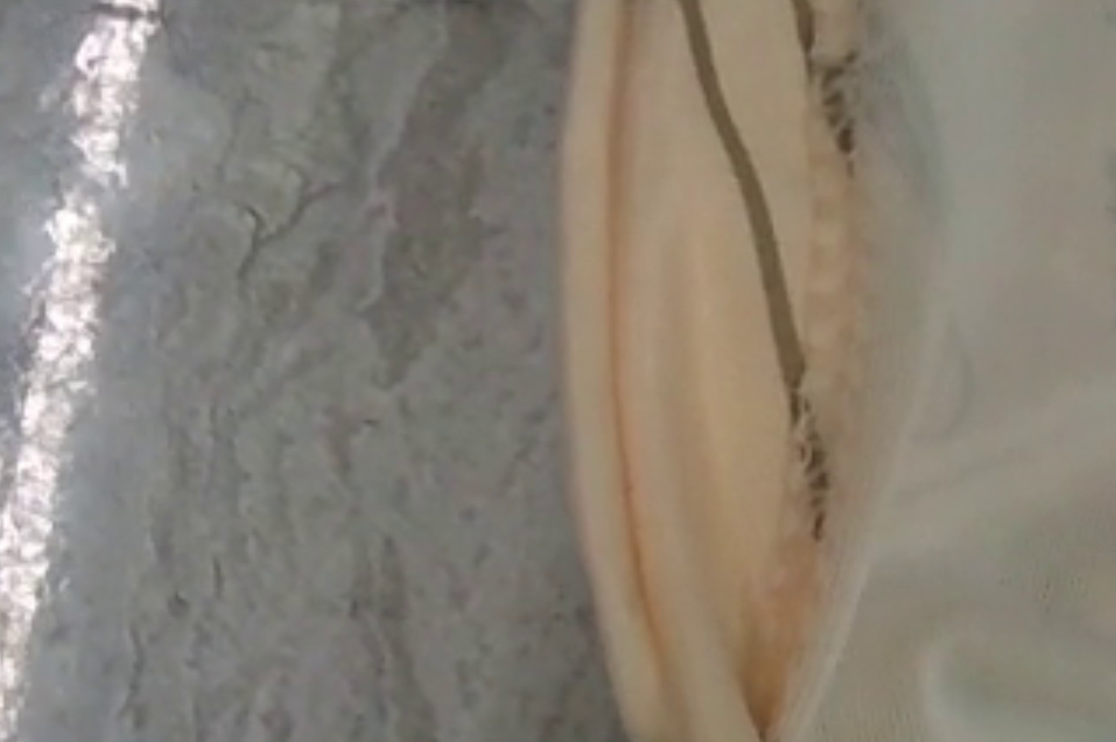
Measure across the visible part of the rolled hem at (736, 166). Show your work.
True span ≈ 2.4 cm
Opposite edges: (564, 162), (854, 169)
Span in pixels = √((854 − 564)² + (169 − 162)²) = 290 px
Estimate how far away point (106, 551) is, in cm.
11.9
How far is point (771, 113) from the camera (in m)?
0.11
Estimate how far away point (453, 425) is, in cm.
12.4
